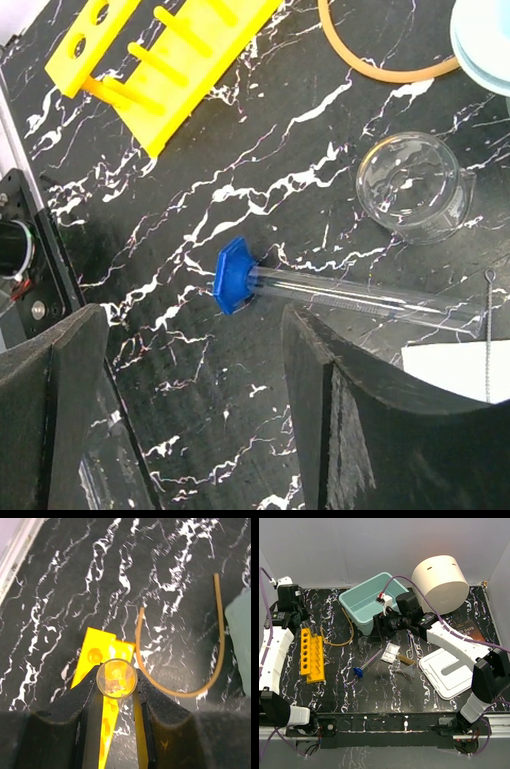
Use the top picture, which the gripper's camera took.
Tell me how far into the scene pixel [225, 86] sits, measured from the camera. In cm, please. Use a full sentence.
Seen from the camera, pixel [225, 86] lies at a depth of 39.7 centimeters.
Can you see whether pixel [446, 272] or pixel [105, 450] is farther from the camera? Use a full sentence.
Comparing pixel [446, 272] with pixel [105, 450], the object at greater depth is pixel [105, 450].
Pixel [259, 120] is how far from the camera, in cm? Use a full sentence.
As far as I can tell, pixel [259, 120] is 37.8 centimeters from the camera.
Check whether the distance from the camera to pixel [488, 232] is below 10 centimeters. Answer yes or no.
No.
Camera-to-pixel [315, 217] range, in cm? Use a full sentence.
The depth of pixel [315, 217] is 34.7 centimeters.
distance camera pixel [112, 109]
In cm, please. Use a full sentence.
The photo places pixel [112, 109] at a depth of 45.9 centimeters.
